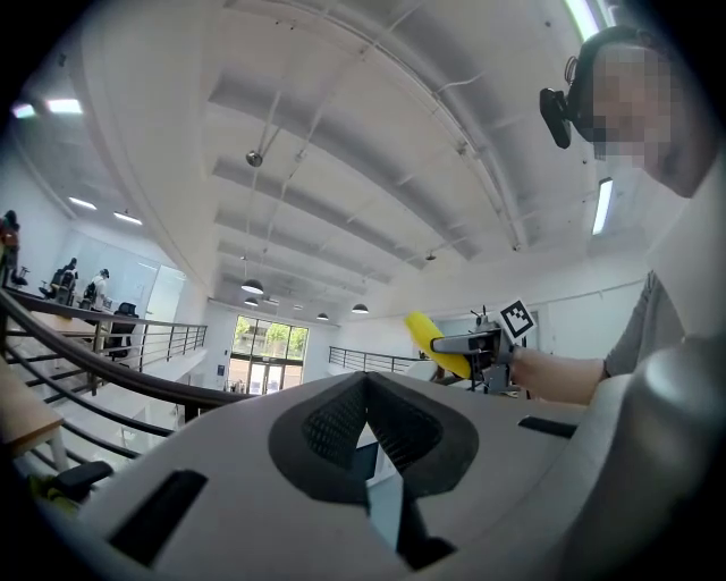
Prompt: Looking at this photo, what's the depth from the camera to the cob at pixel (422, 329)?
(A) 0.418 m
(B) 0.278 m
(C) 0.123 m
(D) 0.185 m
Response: B

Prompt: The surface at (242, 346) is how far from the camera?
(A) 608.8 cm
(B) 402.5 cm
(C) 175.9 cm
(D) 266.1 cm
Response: A

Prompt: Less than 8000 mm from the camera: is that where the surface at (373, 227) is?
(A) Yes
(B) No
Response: A

